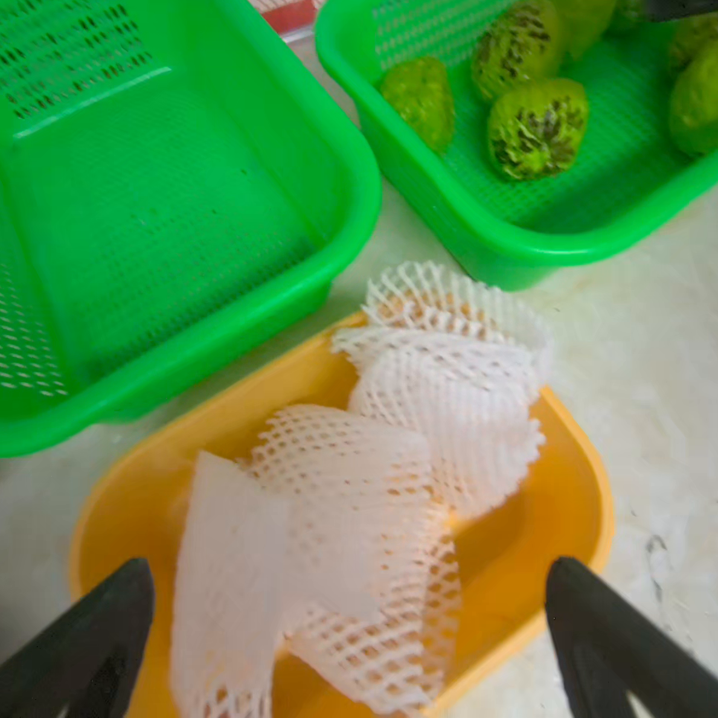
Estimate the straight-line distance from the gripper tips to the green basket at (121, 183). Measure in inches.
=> Around 15.1 inches, I'd say.
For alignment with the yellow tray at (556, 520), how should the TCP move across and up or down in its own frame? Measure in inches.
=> It's 4.2 inches to the right and 3.1 inches down in the gripper's frame.
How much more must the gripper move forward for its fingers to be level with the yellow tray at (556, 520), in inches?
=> 3.5 inches in the pointing direction.
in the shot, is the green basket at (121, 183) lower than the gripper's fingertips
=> No.
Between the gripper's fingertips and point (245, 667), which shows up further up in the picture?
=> In the picture, the gripper's fingertips appear further up.
